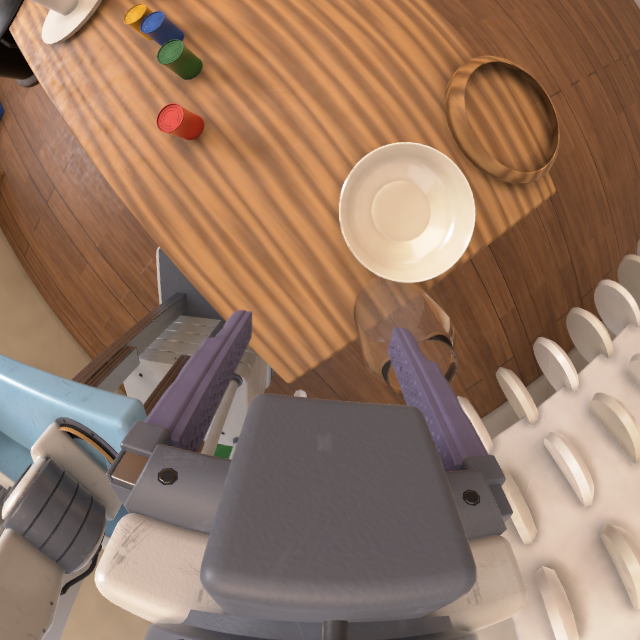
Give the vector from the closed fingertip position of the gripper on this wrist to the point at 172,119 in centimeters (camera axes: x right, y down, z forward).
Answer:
(-26.2, -36.2, 22.0)

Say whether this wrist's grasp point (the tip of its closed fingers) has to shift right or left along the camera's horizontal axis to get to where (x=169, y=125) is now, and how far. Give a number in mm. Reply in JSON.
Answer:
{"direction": "left", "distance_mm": 269}

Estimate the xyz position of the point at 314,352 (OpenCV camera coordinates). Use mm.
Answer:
(-13, 76, 681)

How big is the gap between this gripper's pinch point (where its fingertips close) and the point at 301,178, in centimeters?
45.8

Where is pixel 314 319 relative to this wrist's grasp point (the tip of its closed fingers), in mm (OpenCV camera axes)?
(-13, -8, 479)

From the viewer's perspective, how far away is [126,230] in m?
1.30

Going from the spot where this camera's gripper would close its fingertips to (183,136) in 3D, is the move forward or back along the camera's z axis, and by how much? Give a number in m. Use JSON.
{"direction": "forward", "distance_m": 0.280}

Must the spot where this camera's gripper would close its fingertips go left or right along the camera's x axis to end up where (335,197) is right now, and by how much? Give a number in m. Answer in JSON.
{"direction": "right", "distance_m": 0.029}

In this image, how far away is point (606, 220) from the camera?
3.880ft

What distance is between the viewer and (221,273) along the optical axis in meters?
0.61

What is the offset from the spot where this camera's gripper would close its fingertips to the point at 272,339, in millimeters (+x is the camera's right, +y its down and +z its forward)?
(-110, 38, 500)

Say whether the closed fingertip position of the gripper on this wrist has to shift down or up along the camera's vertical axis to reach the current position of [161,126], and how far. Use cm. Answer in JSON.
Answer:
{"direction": "up", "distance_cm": 35.6}

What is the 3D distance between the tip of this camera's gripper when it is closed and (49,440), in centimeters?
34.5

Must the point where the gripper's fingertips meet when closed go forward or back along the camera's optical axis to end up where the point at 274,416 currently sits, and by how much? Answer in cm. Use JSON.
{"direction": "back", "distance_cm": 12.5}

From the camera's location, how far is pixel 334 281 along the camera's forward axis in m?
0.61

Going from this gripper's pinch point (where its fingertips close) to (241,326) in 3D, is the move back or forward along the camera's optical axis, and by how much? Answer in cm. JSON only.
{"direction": "back", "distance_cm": 2.4}

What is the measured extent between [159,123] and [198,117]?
89 millimetres

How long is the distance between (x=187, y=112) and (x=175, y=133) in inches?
1.77

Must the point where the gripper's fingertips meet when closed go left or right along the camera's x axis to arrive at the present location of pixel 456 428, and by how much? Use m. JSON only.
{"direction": "right", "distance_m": 0.046}

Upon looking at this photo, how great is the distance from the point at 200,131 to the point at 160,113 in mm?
103
